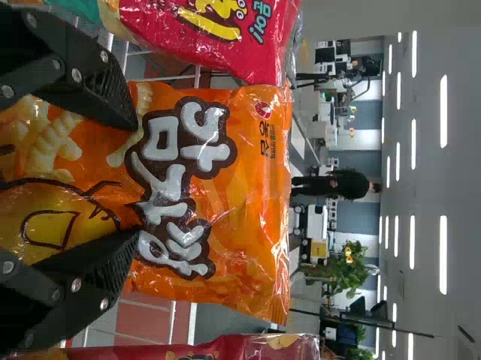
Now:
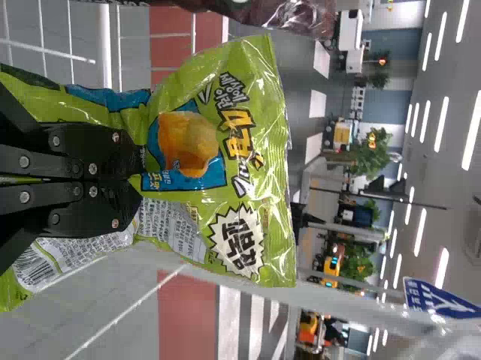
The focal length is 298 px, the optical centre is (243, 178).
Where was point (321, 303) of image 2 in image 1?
out of view
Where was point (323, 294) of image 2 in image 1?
out of view
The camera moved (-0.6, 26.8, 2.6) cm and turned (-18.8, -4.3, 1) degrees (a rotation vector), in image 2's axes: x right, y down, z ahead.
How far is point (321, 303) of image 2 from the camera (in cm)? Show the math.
Match in image 1: out of view, so can't triangulate
Depth ≈ 22.8 cm
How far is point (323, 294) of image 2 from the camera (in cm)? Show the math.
Match in image 1: out of view, so can't triangulate
Depth ≈ 23.0 cm
